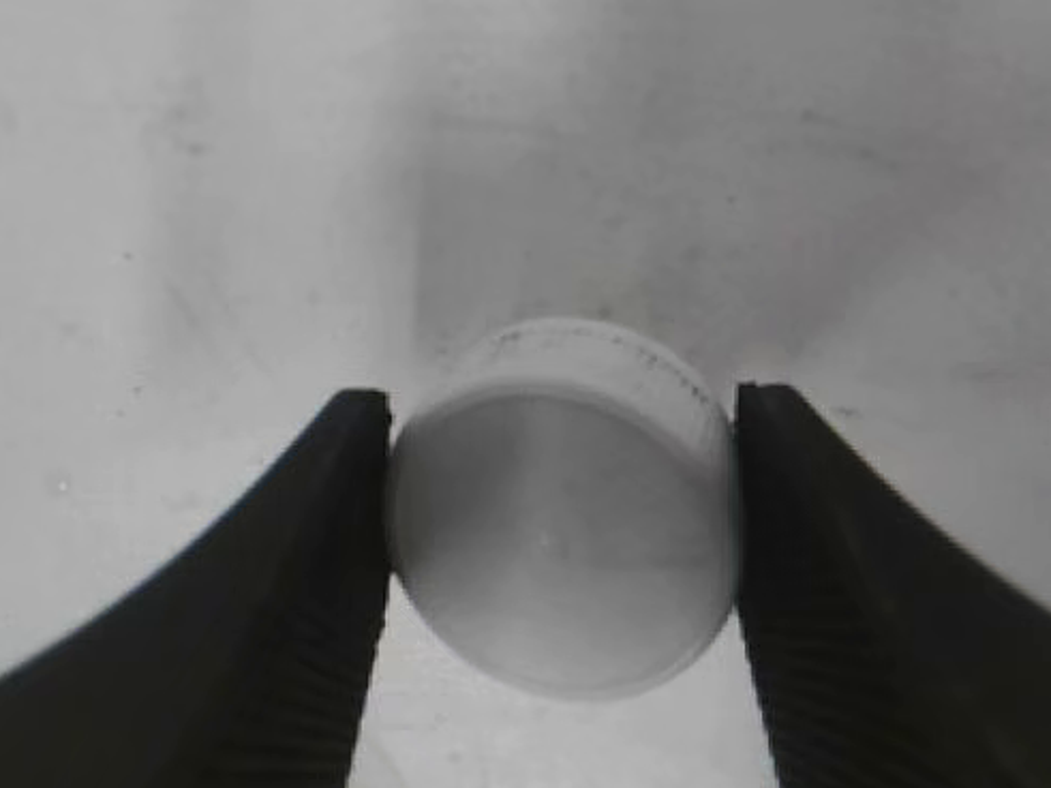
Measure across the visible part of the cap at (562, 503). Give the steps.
Real span ≈ 4.2 cm
Edge pixels: (562, 317), (562, 699)
Apparent span = 699 − 317 = 382 px
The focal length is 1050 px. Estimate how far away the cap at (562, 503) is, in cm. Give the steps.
Depth = focal length × real span / apparent span = 1050 × 4.2 / 382 = 11.5 cm
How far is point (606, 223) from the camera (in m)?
0.138
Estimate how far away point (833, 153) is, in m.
0.134
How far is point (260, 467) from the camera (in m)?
0.150
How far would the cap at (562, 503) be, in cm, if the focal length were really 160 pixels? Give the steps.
Depth = focal length × real span / apparent span = 160 × 4.2 / 382 = 1.8 cm
